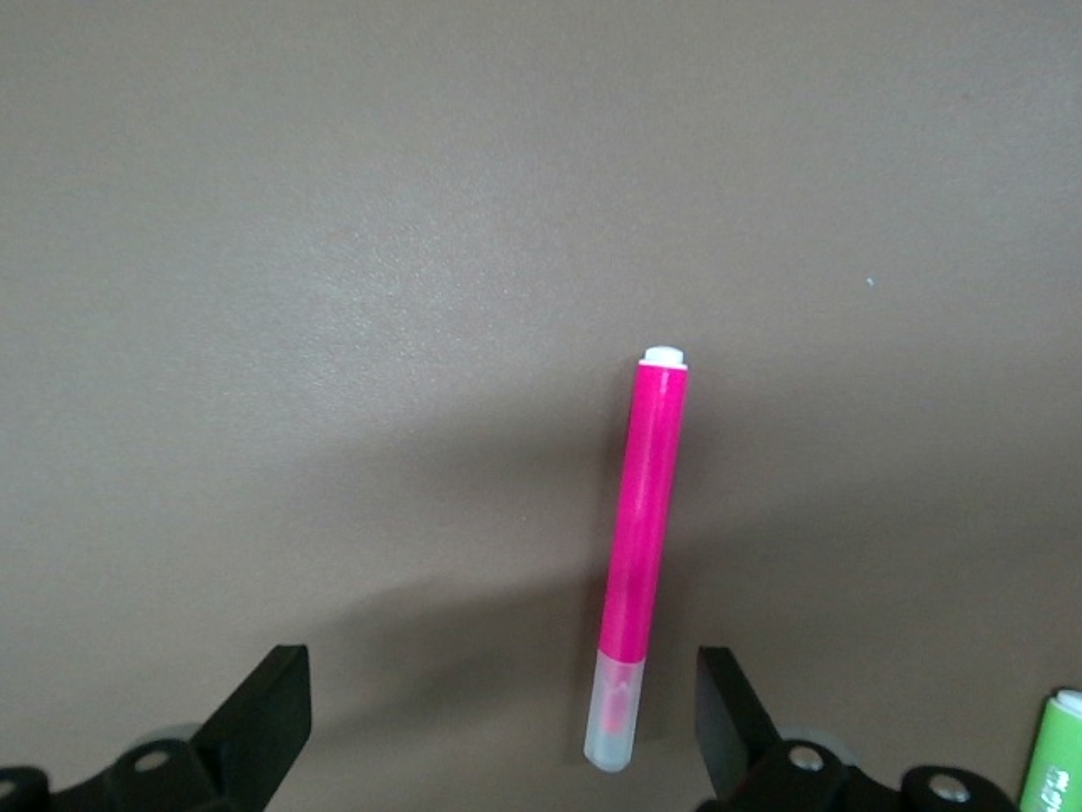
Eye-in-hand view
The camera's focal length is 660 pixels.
Cutting a strip off one side of this photo to lose the lime green marker at (1054, 779) but keep the pink marker at (663, 373), which side should I cut, left or right?
Answer: Right.
If you number the objects in this photo along a horizontal line so that the lime green marker at (1054, 779) gets a smaller number than the pink marker at (663, 373), do you start counting from the left or right?
Answer: Right.
